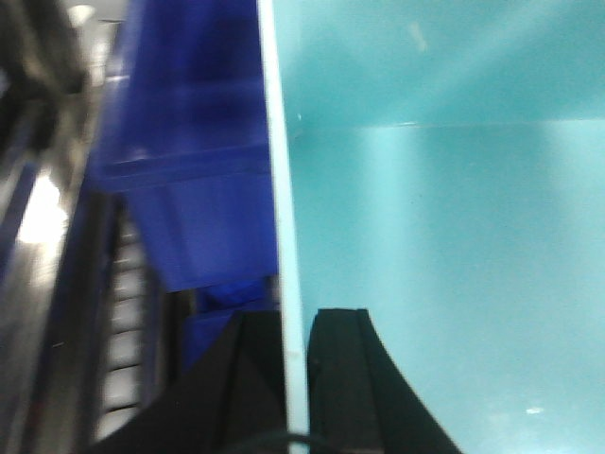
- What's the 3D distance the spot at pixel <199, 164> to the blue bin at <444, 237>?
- Roughly 0.174 meters in a straight line.
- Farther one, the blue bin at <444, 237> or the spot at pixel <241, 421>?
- The blue bin at <444, 237> is further.
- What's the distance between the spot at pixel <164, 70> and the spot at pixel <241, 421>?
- I get 0.676 meters.
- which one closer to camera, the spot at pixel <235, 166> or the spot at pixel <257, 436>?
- Pretty sure it's the spot at pixel <257, 436>.
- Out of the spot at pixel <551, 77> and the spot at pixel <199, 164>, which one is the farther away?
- The spot at pixel <199, 164>, it's more distant.
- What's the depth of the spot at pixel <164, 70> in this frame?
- Around 0.691 meters.
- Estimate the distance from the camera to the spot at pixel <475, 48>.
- The camera is 0.237 meters from the spot at pixel <475, 48>.
